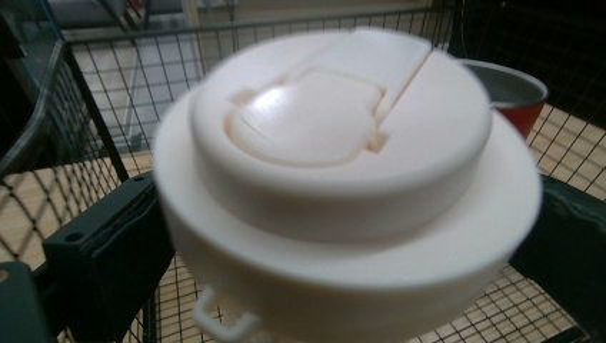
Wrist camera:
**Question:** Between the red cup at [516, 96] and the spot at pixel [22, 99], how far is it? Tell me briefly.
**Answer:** About 128.1 centimeters, straight-line.

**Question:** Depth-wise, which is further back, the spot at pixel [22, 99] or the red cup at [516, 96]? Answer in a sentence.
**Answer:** The spot at pixel [22, 99] is more distant.

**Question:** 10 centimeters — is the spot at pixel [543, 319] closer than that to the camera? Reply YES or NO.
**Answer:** NO

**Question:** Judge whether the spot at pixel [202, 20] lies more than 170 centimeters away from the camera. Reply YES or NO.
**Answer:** NO

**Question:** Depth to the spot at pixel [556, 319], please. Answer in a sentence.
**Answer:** The spot at pixel [556, 319] sits about 21.8 centimeters away.

